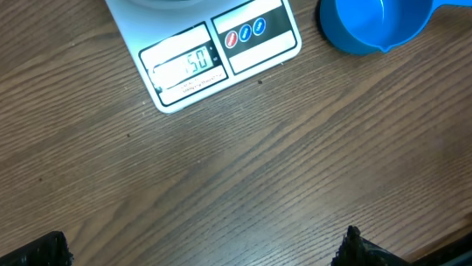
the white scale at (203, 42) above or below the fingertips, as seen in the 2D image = Above.
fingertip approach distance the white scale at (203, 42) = 20.7 centimeters.
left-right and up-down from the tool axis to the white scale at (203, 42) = 0.5 centimeters left and 4.4 centimeters up.
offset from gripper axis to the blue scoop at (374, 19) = 16.5 centimeters right and 6.4 centimeters up.
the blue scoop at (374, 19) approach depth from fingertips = 23.8 centimeters.
